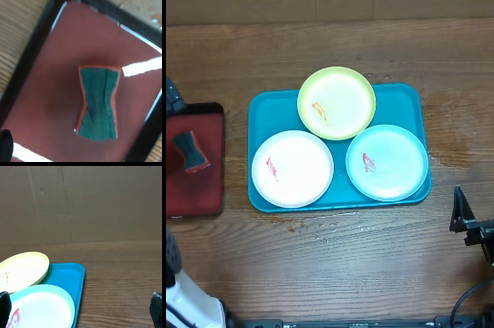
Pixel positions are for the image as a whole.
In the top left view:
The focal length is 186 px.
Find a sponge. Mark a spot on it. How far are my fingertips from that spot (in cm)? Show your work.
Where the fingertips would meet: at (101, 140), depth ≈ 9.5 cm
Sponge: at (99, 104), depth ≈ 22.4 cm
Ahead = object depth − fingertip depth = 22.4 − 9.5 = 12.9 cm
Right of the fingertips ≈ -0.3 cm
Down from the fingertips ≈ 0.2 cm
Straight-line distance = √(ahead² + right² + down²) = √(12.9² + (-0.3)² + 0.2²) = 12.9 cm
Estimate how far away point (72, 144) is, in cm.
25.6
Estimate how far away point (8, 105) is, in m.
0.238
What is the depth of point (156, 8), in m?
0.245
